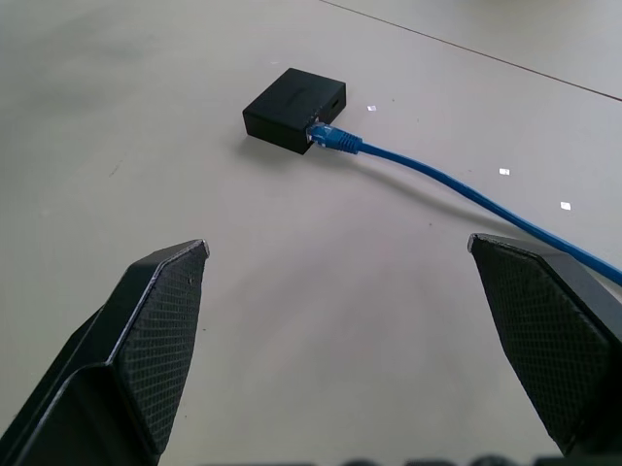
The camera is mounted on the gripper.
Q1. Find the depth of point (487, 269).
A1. 3.7 inches

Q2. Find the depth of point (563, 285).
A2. 2.7 inches

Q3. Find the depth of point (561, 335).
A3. 2.6 inches

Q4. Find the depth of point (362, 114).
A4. 9.4 inches

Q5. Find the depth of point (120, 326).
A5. 2.4 inches

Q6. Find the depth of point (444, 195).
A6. 7.5 inches

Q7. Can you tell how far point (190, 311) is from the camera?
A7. 3.4 inches

